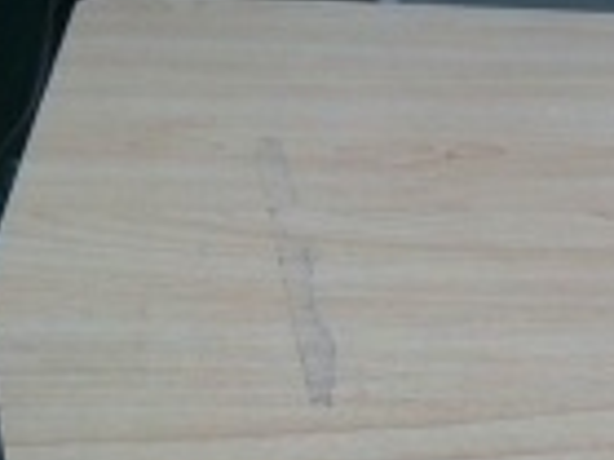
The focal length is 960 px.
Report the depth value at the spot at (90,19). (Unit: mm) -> 450 millimeters
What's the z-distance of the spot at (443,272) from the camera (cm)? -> 27.5 centimeters
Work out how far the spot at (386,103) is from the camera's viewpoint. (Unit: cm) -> 38.4 centimeters
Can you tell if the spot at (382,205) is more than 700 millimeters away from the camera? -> No
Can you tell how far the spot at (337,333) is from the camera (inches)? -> 9.7 inches
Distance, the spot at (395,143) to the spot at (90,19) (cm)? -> 17.6 centimeters
